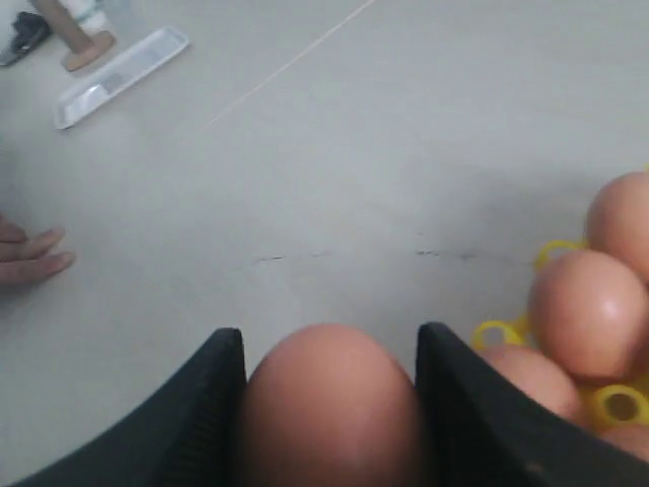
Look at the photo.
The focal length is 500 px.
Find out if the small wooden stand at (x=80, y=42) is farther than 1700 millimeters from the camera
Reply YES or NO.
NO

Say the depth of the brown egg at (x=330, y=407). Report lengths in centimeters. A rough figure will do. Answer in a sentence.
The brown egg at (x=330, y=407) sits 9 centimeters from the camera.

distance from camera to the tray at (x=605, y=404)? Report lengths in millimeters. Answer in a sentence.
The tray at (x=605, y=404) appears at a camera distance of 167 millimeters.

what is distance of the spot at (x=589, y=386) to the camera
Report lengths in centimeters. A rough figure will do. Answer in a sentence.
Relative to the camera, the spot at (x=589, y=386) sits at a depth of 18 centimeters.

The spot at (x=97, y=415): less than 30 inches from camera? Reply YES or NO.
YES

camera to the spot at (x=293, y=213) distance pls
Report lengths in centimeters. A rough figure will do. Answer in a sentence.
In this image, the depth of the spot at (x=293, y=213) is roughly 40 centimeters.

